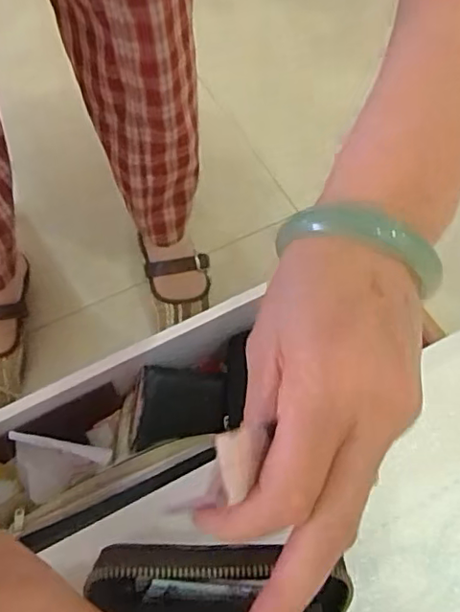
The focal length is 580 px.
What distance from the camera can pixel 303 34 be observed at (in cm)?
116.9

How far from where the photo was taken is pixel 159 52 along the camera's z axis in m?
0.57

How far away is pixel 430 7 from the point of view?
22.9cm

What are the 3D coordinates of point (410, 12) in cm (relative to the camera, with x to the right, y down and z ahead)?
(7.0, -11.3, 23.6)

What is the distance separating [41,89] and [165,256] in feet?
1.68

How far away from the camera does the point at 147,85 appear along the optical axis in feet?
2.00

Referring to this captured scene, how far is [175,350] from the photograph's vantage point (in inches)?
22.63

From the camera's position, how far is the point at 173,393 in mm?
566

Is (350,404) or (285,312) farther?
(285,312)

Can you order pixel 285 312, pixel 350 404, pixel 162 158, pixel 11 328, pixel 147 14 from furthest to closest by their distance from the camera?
pixel 11 328, pixel 162 158, pixel 147 14, pixel 285 312, pixel 350 404

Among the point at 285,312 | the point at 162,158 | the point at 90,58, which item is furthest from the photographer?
the point at 162,158

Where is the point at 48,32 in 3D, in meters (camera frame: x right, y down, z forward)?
(-0.348, -0.522, 1.149)

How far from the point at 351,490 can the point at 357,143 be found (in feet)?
0.43

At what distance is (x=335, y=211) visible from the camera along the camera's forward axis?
0.764 feet

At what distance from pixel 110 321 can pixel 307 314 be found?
0.69 metres

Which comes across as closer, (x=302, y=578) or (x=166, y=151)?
(x=302, y=578)

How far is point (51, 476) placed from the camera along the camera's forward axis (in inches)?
21.34

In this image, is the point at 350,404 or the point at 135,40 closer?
the point at 350,404

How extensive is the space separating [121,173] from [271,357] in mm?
574

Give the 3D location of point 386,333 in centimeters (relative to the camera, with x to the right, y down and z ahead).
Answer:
(5.2, 0.9, 19.6)

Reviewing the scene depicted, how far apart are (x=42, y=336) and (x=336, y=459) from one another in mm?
770

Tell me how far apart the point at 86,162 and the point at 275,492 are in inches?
44.27

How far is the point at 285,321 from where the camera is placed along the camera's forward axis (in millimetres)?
210
